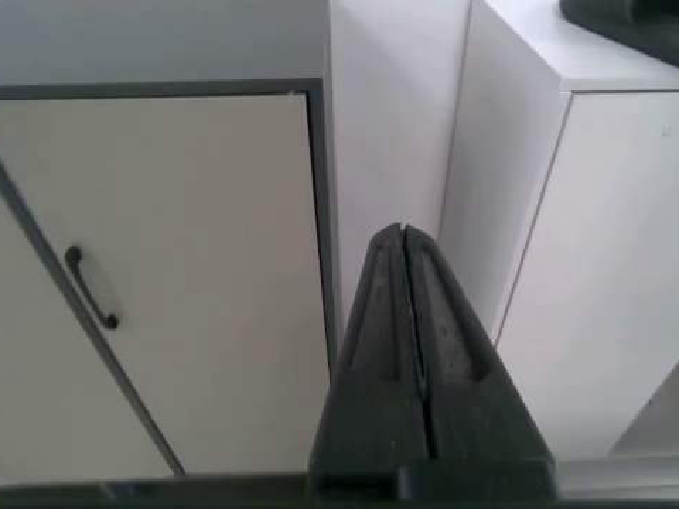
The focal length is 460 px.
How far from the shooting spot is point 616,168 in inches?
14.62

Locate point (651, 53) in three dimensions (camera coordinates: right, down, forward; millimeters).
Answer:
(253, -164, 360)

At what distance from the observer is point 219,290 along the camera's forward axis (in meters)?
0.46

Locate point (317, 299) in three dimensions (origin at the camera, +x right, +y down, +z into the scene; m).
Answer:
(-0.022, 0.046, 0.473)

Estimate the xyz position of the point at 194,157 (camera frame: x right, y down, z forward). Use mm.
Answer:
(-114, -76, 372)

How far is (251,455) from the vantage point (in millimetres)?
690

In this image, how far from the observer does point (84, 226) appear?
411mm

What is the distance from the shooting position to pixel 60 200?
0.40m

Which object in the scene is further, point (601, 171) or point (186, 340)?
point (186, 340)

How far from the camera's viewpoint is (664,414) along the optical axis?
2.492ft

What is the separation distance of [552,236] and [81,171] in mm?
406

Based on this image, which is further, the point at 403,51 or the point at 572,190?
the point at 403,51

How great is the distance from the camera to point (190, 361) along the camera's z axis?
53.3 centimetres

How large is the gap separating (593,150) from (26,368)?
0.62m

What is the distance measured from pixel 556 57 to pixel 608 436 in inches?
23.27

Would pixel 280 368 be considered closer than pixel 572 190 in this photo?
No

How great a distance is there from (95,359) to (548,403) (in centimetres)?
56.9

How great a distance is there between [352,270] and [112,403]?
413 millimetres

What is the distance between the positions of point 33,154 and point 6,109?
0.117 feet

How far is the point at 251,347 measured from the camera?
0.52 metres

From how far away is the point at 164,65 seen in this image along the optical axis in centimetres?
36.7
